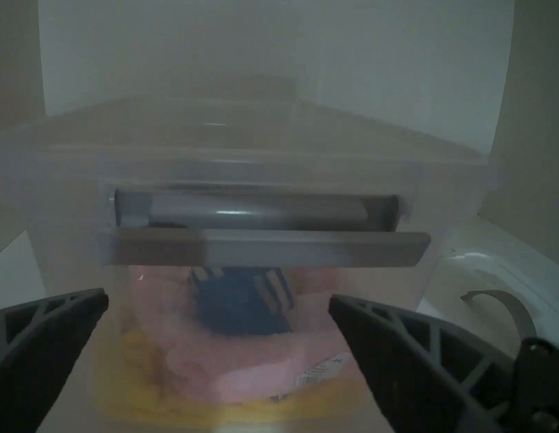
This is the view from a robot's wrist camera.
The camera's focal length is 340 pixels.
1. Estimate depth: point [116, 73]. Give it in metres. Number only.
0.566
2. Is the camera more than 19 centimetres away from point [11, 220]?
yes
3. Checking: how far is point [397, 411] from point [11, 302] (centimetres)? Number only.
41.5
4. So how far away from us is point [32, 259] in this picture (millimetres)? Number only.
413
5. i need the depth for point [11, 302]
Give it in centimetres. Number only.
32.6
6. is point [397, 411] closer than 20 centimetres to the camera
yes
